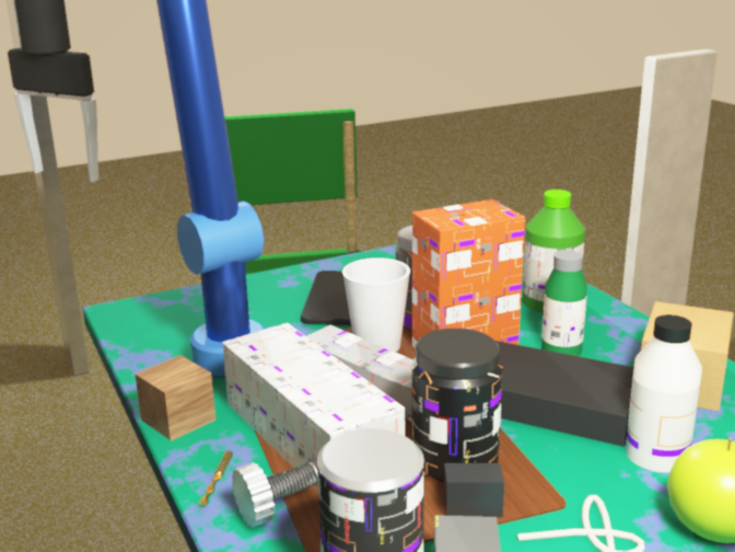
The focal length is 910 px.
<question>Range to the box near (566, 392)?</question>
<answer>It's roughly 85.4 centimetres from the lens.</answer>
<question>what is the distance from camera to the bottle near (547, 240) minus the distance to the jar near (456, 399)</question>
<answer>Approximately 31.9 centimetres.</answer>
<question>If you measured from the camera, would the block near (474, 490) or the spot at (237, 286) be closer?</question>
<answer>It's the block near (474, 490).</answer>
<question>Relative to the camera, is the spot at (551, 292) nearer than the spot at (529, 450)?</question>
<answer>No</answer>
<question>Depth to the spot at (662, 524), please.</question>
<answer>73.0 centimetres or so.</answer>
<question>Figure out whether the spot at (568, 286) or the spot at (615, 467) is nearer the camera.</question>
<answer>Pretty sure it's the spot at (615, 467).</answer>
